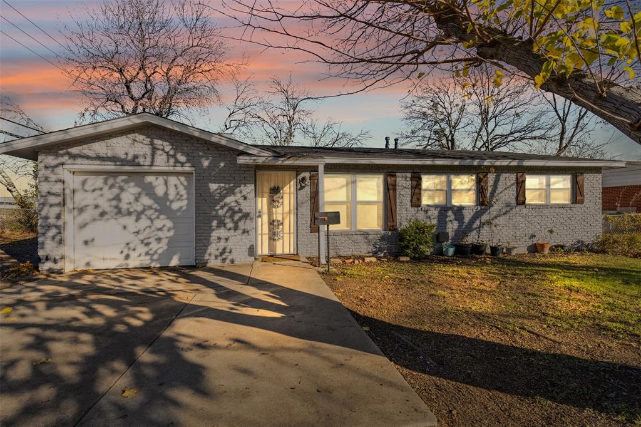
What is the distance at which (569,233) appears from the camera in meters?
11.3

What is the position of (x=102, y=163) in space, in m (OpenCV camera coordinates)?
(-5.04, -1.15, 7.59)

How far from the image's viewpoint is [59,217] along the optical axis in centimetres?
744

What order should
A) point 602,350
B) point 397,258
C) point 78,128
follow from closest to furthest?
point 602,350 → point 78,128 → point 397,258

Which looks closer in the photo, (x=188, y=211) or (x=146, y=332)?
(x=146, y=332)

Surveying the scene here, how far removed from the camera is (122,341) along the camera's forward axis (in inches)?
149

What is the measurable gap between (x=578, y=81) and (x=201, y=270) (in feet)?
24.1

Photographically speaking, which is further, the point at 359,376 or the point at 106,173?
the point at 106,173

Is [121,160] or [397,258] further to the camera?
[397,258]

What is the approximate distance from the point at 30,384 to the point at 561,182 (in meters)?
14.1

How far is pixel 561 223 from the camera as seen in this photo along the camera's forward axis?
11227 millimetres

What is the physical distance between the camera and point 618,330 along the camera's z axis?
443cm

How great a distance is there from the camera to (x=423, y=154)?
36.7 feet

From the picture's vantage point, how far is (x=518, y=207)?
1093 centimetres

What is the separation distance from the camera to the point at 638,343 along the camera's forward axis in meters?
3.98

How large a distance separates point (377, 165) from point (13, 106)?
60.0ft

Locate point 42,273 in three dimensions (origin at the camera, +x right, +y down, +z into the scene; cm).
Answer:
(-623, 135, 734)

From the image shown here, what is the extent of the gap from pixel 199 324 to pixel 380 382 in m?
2.53

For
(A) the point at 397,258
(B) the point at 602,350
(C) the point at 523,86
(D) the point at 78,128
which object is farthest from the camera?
(A) the point at 397,258

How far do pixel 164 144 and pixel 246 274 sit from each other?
3701 mm

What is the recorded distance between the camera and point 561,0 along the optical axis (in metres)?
2.76

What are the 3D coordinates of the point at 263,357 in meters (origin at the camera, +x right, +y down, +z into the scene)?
(-0.58, 1.47, 3.34)

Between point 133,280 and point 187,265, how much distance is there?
144 cm
